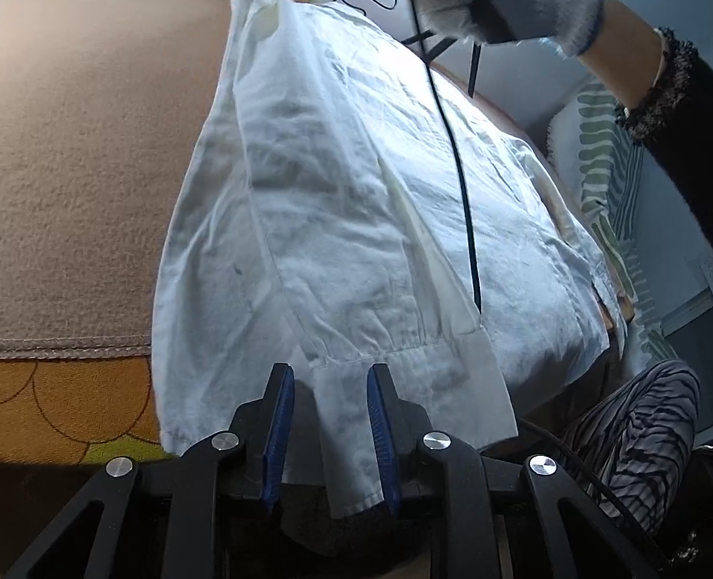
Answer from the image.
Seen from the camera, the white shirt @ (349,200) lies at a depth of 17.9 centimeters.
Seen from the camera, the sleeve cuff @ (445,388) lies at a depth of 15.6 centimeters.
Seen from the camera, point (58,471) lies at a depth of 7.3 centimeters.
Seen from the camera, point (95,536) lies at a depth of 4.1 centimeters.
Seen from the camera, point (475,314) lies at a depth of 16.8 centimeters.
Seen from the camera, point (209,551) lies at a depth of 4.4 centimeters.
